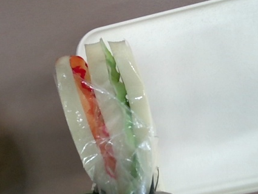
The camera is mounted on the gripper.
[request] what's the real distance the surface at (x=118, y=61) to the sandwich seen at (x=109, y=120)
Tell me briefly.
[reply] Just about 37 mm.
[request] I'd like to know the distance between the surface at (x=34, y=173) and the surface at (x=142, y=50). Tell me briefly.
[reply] Roughly 238 mm.
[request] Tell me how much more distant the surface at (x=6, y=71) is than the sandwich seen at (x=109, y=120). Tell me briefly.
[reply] Around 171 mm deeper.
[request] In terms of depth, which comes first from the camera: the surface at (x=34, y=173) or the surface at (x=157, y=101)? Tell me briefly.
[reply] The surface at (x=157, y=101), it seems.
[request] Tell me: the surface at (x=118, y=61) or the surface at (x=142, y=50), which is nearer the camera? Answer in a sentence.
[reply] Pretty sure it's the surface at (x=118, y=61).
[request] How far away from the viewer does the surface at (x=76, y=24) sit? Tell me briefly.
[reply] 279 mm.
